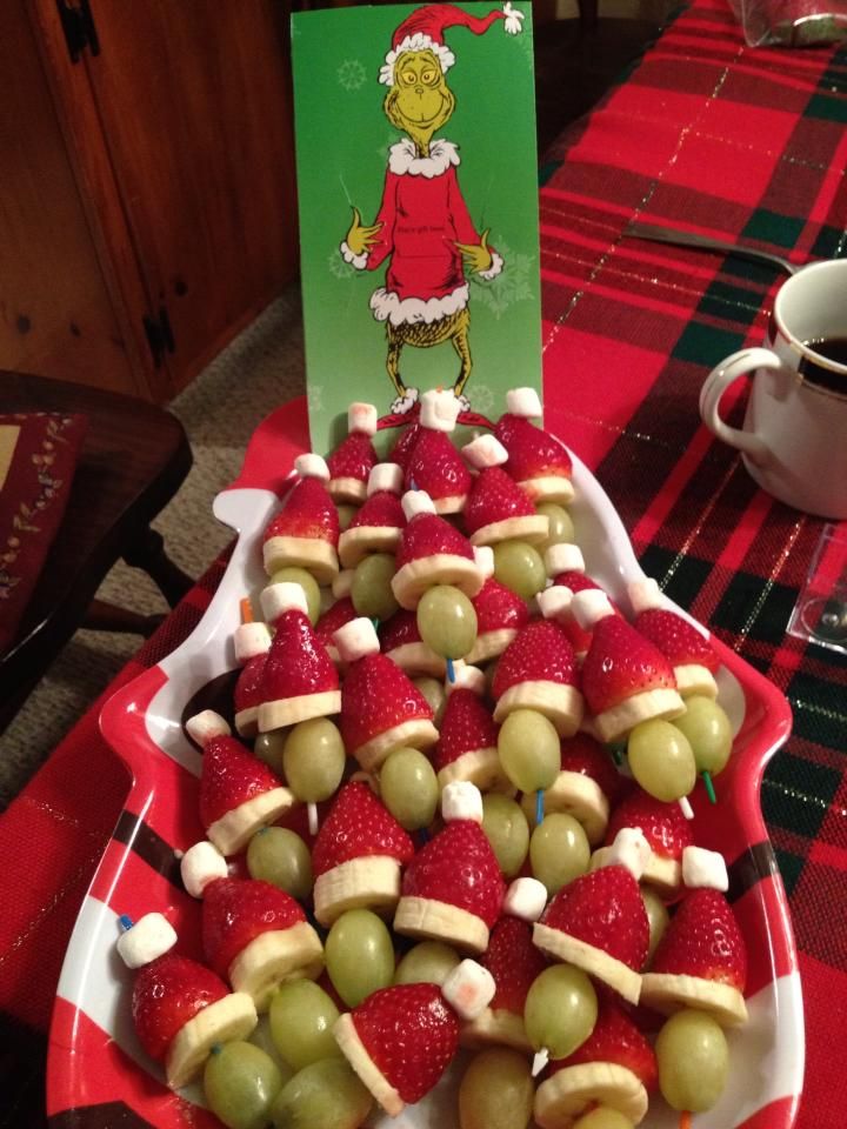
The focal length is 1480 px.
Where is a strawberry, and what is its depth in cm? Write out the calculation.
Position in the image: (408, 1036)
Opposite edges: (392, 988), (427, 1093)
Size in the image = sqrt((427 - 392)**2 + (1093 - 988)**2) = 111 px
True size ~ 2.7 cm
Depth = focal length * true size / size in the image = 1480 * 2.7 / 111 = 36.0 cm
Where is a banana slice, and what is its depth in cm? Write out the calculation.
Position in the image: (588, 960)
Opposite edges: (533, 928), (640, 989)
Size in the image = sqrt((640 - 533)**2 + (989 - 928)**2) = 123 px
True size ~ 3.0 cm
Depth = focal length * true size / size in the image = 1480 * 3.0 / 123 = 36.1 cm
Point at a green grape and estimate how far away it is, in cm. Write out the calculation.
Position in the image: (692, 1061)
Opposite edges: (689, 1008), (693, 1113)
Size in the image = sqrt((693 - 689)**2 + (1113 - 1008)**2) = 105 px
True size ~ 2.5 cm
Depth = focal length * true size / size in the image = 1480 * 2.5 / 105 = 35.2 cm
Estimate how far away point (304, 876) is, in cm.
40.4
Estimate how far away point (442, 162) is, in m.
0.486
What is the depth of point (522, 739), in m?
0.402
